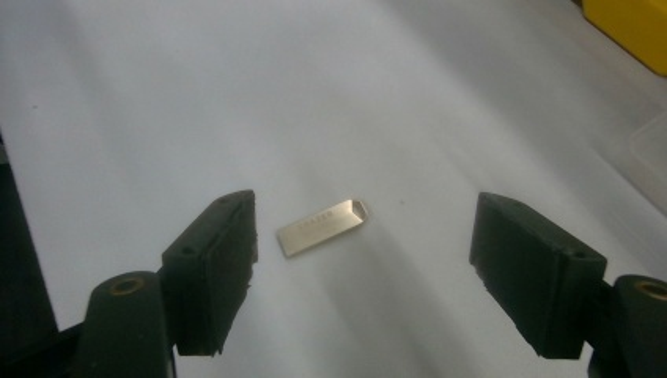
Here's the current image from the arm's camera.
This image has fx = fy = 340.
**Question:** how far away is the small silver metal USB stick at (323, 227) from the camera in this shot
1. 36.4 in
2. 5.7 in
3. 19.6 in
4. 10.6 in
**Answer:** 2

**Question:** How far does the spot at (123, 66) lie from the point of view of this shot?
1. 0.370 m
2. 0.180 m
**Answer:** 2

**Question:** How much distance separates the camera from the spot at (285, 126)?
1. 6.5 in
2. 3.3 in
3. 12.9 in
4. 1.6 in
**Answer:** 1

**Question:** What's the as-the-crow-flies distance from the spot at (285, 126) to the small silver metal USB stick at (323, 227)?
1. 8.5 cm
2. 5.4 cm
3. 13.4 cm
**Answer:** 2

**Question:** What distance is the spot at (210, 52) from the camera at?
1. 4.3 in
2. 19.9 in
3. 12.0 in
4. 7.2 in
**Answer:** 4

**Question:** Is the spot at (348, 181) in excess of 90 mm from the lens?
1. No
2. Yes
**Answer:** 2

